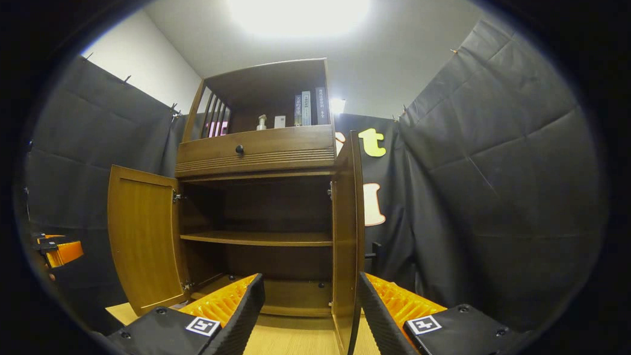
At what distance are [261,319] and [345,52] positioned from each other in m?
2.25

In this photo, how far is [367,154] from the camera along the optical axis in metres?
1.41

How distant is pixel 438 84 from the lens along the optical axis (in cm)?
80.5

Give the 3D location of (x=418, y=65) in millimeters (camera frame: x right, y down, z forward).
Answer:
(1071, -1359, 1504)

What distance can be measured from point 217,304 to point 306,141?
0.53 m

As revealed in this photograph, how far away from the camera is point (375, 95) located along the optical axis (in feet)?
5.45

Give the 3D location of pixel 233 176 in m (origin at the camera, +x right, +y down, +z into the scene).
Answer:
(-0.252, -0.008, 0.559)

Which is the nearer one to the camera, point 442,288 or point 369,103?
point 442,288

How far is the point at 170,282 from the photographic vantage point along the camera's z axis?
439 millimetres

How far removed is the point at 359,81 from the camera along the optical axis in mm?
1688

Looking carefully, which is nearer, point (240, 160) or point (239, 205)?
point (240, 160)

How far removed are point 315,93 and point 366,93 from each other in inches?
44.14

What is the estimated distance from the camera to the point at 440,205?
2.861 feet

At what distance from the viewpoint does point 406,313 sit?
0.07 m

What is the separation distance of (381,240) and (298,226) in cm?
69.0

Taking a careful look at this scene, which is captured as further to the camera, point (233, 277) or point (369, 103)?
point (369, 103)

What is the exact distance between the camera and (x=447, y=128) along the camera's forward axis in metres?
0.79
